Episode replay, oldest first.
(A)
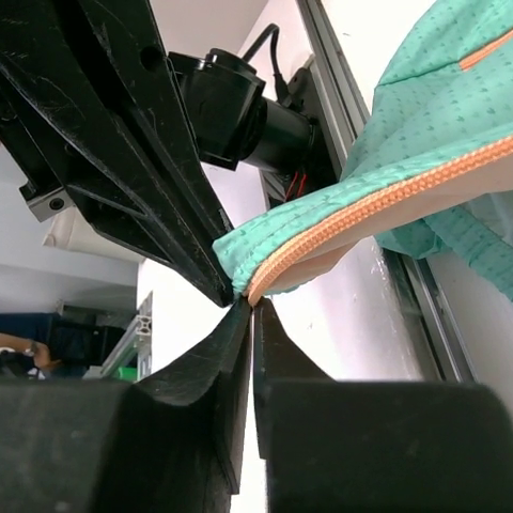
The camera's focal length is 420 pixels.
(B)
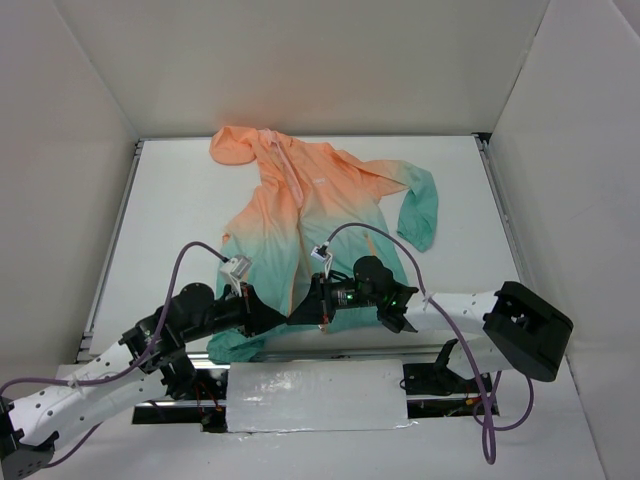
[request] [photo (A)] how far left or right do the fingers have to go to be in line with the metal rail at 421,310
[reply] Right 10 cm.
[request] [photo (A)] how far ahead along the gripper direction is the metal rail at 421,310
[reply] 7 cm.
